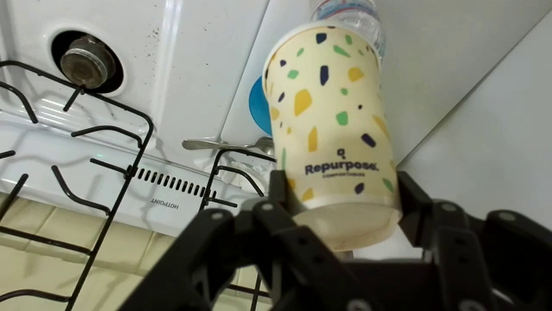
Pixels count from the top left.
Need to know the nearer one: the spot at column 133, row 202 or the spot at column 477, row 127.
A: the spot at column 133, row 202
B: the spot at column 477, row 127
B
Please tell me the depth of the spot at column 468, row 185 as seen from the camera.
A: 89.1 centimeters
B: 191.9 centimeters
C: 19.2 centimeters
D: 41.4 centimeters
D
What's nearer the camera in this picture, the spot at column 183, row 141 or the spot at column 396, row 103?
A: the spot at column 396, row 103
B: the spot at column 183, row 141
A
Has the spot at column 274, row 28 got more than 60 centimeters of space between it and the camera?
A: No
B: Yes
A
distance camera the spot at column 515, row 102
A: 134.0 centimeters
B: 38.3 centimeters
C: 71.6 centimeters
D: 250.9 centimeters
B
